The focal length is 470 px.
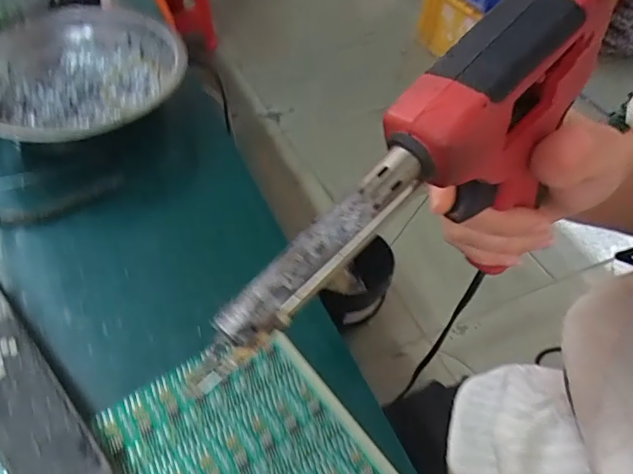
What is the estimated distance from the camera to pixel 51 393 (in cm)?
16.0

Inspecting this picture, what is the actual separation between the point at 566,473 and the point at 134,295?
0.280 meters

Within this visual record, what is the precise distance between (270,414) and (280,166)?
119.0 centimetres

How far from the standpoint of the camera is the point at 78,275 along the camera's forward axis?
0.220 metres

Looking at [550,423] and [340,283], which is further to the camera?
[340,283]

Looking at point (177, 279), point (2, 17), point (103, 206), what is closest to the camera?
point (177, 279)

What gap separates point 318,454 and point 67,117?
249 millimetres

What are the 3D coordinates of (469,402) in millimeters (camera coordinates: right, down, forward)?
(119, 131, 371)

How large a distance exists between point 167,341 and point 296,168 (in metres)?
1.183

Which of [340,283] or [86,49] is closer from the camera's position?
[86,49]

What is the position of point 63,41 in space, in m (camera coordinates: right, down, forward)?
(-0.170, -0.131, 0.309)

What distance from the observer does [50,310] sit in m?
0.204

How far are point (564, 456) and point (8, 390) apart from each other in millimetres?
317

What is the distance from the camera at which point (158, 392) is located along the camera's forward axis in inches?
7.27

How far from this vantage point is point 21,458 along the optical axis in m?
0.144

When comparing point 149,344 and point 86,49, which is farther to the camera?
point 86,49

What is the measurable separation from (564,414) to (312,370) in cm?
21.4

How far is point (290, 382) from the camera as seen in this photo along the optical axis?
19.5 cm

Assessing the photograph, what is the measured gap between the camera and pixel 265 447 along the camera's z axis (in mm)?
176

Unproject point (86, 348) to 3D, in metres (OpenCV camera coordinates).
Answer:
(-0.102, 0.049, 0.194)

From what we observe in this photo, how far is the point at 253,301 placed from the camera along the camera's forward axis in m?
0.143

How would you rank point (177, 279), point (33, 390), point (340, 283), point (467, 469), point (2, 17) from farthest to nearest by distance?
1. point (340, 283)
2. point (467, 469)
3. point (2, 17)
4. point (177, 279)
5. point (33, 390)

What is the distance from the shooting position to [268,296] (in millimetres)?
144
